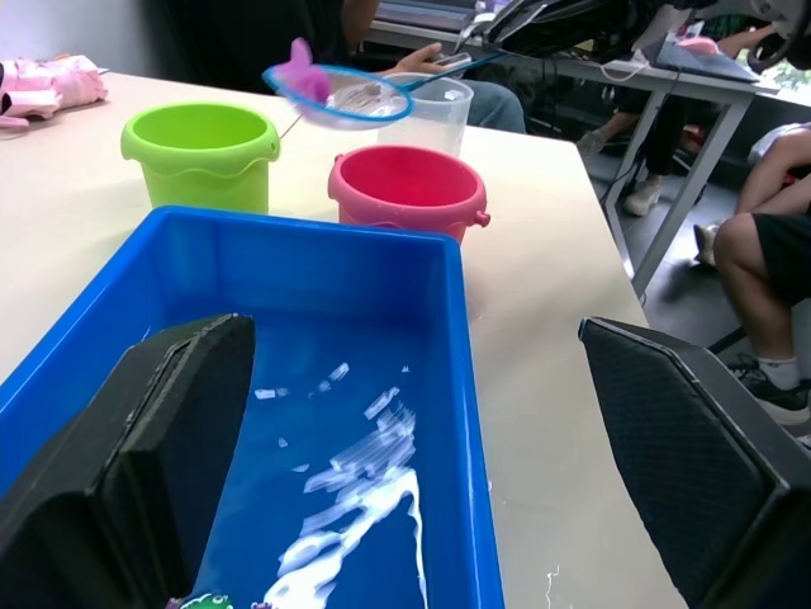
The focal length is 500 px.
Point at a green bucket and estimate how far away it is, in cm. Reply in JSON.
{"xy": [204, 155], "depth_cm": 34.6}
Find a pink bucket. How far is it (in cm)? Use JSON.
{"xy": [395, 187], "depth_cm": 40.1}
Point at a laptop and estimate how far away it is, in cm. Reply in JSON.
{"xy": [677, 57], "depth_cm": 113.0}
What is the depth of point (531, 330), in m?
0.379
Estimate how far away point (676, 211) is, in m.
1.295
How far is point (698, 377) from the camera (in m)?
0.069
